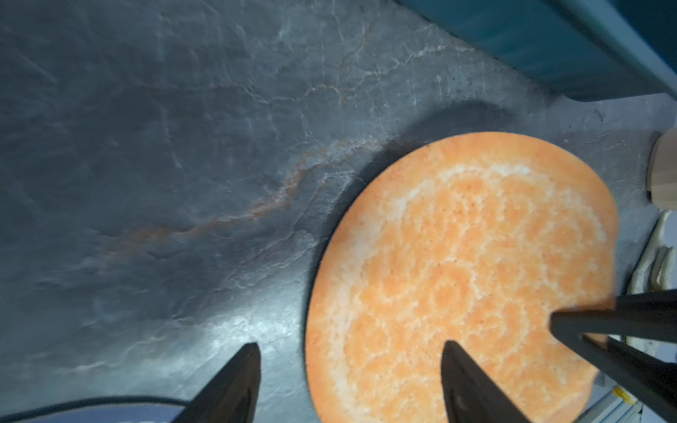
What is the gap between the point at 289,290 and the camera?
0.435ft

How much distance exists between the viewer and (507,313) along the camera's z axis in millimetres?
157

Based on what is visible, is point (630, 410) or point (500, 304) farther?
point (630, 410)

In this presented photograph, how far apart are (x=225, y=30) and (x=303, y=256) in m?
0.10

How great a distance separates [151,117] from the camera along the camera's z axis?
10.1 cm

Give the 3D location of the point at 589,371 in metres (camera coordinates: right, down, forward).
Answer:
(0.158, 0.095, 0.158)

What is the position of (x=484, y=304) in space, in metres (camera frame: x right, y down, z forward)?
(0.090, 0.054, 0.155)

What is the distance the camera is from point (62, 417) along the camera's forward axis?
9.8 centimetres

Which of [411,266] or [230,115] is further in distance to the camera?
[411,266]

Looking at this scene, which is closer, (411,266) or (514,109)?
(411,266)

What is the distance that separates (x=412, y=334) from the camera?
15.0 centimetres

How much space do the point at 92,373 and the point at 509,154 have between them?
0.21m

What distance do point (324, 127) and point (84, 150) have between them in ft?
0.31

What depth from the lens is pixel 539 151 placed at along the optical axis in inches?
5.62

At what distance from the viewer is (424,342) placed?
153 mm

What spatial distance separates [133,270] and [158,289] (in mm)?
12

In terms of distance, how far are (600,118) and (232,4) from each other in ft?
1.16

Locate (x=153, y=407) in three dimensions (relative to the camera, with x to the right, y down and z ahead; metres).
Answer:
(-0.079, 0.079, 0.110)

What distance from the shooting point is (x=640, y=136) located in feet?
1.04

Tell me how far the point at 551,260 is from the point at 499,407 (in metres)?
0.13

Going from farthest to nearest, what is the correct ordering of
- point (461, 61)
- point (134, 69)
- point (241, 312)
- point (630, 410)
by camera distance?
1. point (630, 410)
2. point (461, 61)
3. point (241, 312)
4. point (134, 69)

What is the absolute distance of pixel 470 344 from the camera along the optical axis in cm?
15.6

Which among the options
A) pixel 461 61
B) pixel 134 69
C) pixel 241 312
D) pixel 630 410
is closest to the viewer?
pixel 134 69
